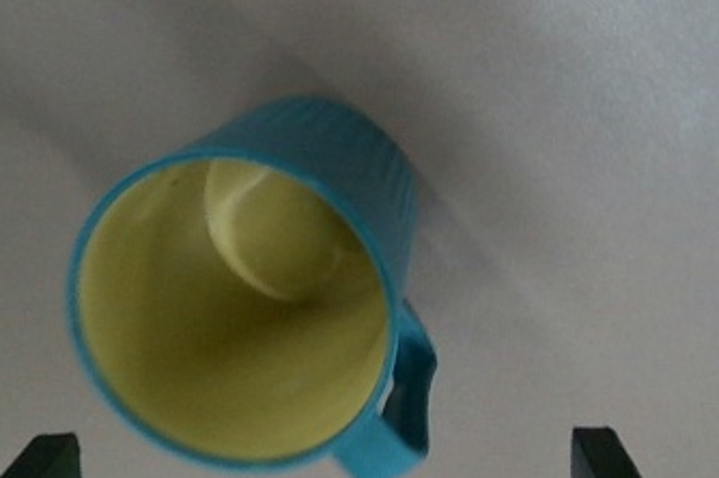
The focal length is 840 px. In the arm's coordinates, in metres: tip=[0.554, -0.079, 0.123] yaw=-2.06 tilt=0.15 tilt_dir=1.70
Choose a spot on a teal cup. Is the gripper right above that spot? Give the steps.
Teal cup: at (252, 300)
Where the gripper would land: (390, 245)
Gap right in the image ≈ -0.046 m
Gap up in the image ≈ -0.016 m
Image right, in the arm's axes = (cos(yaw), sin(yaw)) = (cos(-2.06), sin(-2.06)) = (-0.470, -0.883)
Image up, in the arm's axes = (-sin(yaw), cos(yaw)) = (0.883, -0.470)
Move = gap right · image right + gap up · image up = -0.046 · (-0.470, -0.883) + (-0.016) · (0.883, -0.470) = (0.007, 0.048) m
Goal = tip + move = (0.554, -0.079) + (0.007, 0.048) = (0.561, -0.031) m
Length of the move = √(0.007² + 0.048²) = 0.049 m
Lined up (within 0.02 m)? 0.049 ≥ 0.02, so no
